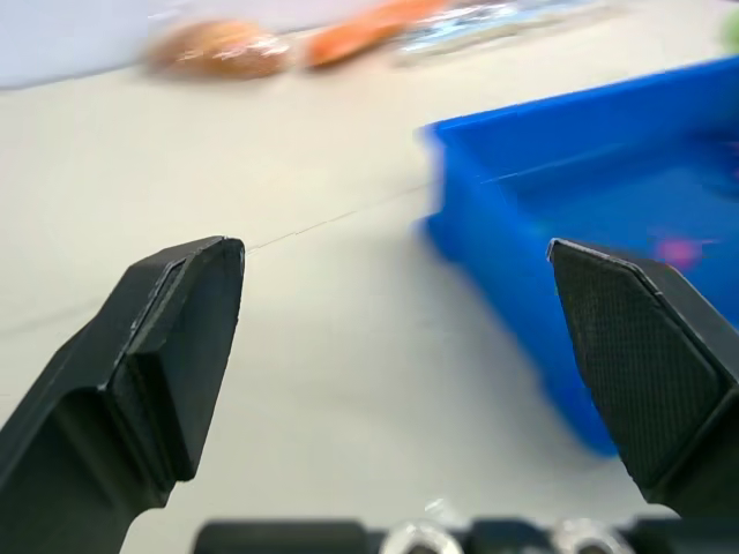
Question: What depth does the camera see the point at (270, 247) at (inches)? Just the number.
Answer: 11.6

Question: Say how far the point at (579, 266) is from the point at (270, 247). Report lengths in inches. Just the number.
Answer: 9.2

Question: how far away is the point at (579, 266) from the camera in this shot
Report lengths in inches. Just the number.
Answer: 3.4

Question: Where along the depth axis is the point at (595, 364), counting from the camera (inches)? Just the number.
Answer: 3.2

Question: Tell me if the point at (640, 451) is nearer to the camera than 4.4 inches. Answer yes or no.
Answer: yes

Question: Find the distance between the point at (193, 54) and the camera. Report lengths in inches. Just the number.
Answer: 18.8

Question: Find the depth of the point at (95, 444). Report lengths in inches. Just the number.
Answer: 2.3

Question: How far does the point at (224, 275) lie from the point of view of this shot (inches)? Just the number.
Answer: 3.3

